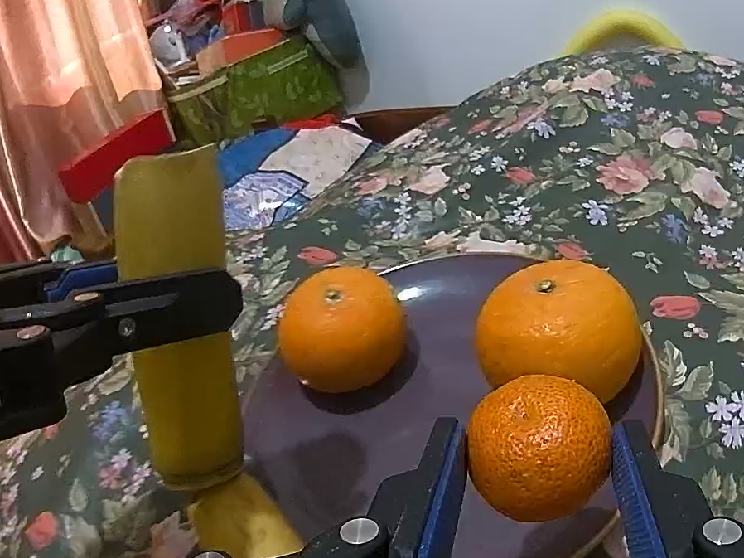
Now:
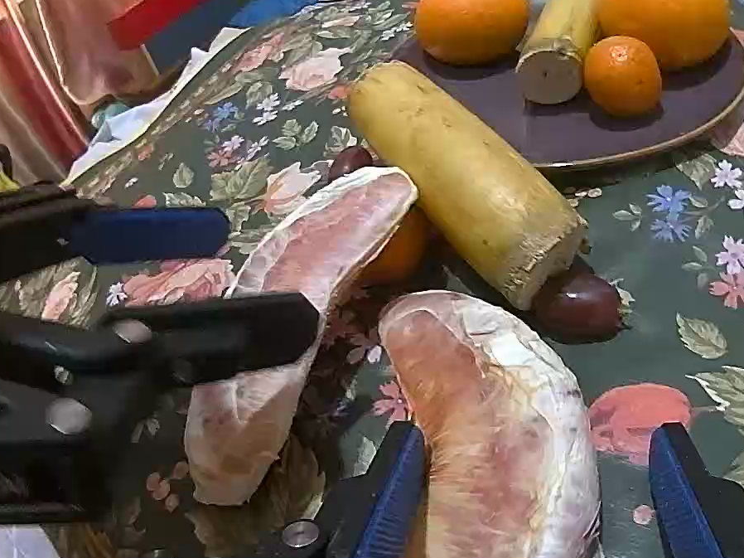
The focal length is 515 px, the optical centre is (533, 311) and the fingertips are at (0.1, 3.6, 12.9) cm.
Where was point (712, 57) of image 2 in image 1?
[621, 384]
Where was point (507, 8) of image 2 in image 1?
[372, 338]
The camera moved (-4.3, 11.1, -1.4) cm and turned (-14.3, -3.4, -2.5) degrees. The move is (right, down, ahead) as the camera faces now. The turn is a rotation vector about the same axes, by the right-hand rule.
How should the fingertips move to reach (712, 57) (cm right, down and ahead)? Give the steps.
Match in image 1: (621, 384)
Lens distortion: too large to triangulate
Depth by eye ≈ 22.7 cm
Right of the camera ≈ 9.0 cm
Down from the camera ≈ -12.9 cm
From the fingertips = (right, down, depth) − fingertips = (9.0, -12.9, 22.7) − (0.1, 3.6, 12.9) = (8.9, -16.5, 9.8) cm
Would closing now pinch that exact spot? no
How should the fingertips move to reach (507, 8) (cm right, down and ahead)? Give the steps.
Match in image 1: (372, 338)
Lens distortion: too large to triangulate
Depth by eye ≈ 23.8 cm
Right of the camera ≈ -1.4 cm
Down from the camera ≈ -16.0 cm
From the fingertips = (right, down, depth) − fingertips = (-1.4, -16.0, 23.8) − (0.1, 3.6, 12.9) = (-1.5, -19.6, 10.9) cm
Would closing now pinch that exact spot? no
